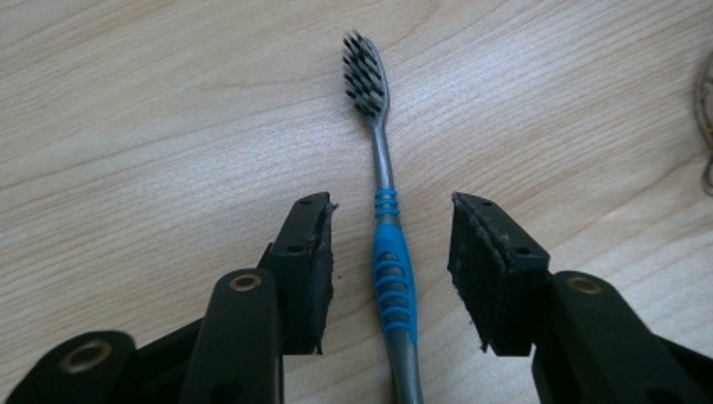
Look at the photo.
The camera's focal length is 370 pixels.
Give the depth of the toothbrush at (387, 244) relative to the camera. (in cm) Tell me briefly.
Roughly 11.8 cm.

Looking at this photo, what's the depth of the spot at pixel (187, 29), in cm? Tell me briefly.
Depth: 14.2 cm.

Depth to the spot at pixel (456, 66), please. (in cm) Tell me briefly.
Estimated at 13.9 cm.

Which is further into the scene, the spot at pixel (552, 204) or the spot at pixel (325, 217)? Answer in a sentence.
The spot at pixel (552, 204) is the more distant one.

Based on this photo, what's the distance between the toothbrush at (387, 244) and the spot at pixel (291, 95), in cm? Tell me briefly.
Around 6.7 cm.

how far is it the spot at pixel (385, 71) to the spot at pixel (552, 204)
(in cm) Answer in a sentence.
I get 7.8 cm.

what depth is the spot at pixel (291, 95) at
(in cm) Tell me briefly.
Depth: 13.7 cm.

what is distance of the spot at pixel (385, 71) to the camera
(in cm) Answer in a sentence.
The camera is 13.9 cm from the spot at pixel (385, 71).

